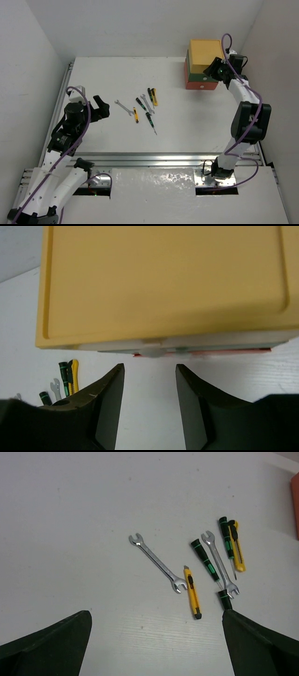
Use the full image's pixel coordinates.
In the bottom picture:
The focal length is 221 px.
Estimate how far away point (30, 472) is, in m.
0.379
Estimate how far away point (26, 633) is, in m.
0.316
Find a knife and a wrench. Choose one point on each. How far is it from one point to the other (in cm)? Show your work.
Knife: pixel (192, 593), depth ≈ 42.1 cm
Wrench: pixel (157, 563), depth ≈ 41.3 cm
Difference across the image ≈ 8.5 cm
Depth difference = 42.1 - 41.3 = 0.8 cm
Total distance = sqrt(difference across the image^2 + depth difference^2) = sqrt(8.5^2 + 0.8^2) = 8.5 cm
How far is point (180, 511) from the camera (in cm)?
46.5
